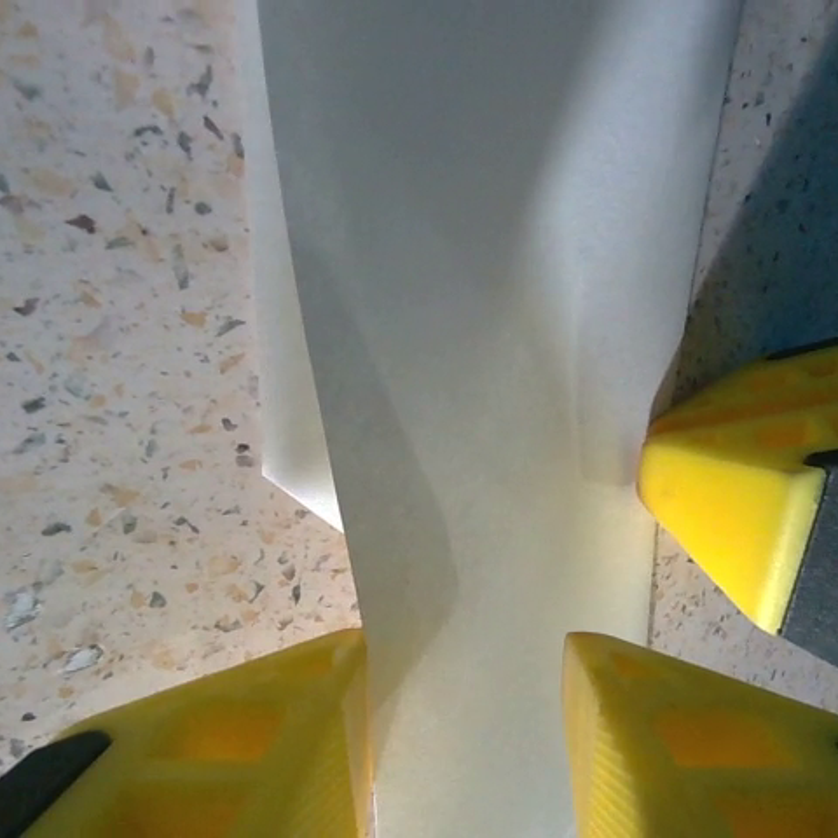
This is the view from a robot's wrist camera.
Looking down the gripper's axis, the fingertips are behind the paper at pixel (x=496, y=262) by 1.7 inches.
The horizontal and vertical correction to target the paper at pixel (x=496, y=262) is 0.2 inches to the right and 1.8 inches up.
